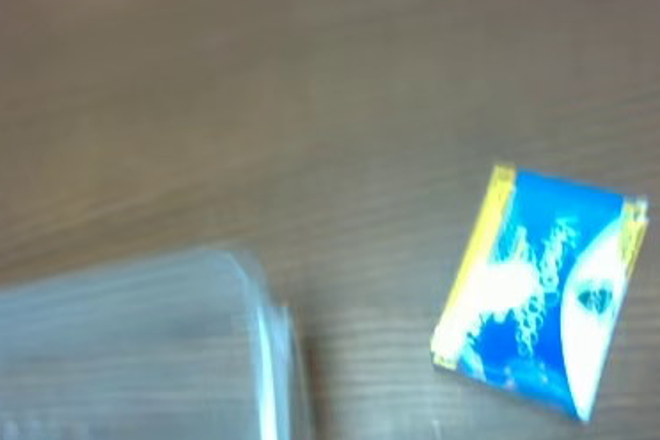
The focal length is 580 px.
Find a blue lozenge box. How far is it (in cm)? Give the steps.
Position in the image: (526, 323)
Edge pixels: (507, 388), (569, 181)
Apparent size = √((569 - 507)² + (388 - 181)²) = 216 px
Actual size ≈ 11.7 cm
Distance = focal length × actual size / apparent size = 580 × 11.7 / 216 = 31.4 cm
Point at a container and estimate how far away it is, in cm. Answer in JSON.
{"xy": [112, 373], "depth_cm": 38.2}
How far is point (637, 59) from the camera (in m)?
0.35
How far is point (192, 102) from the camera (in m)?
0.43
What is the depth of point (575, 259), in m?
0.30
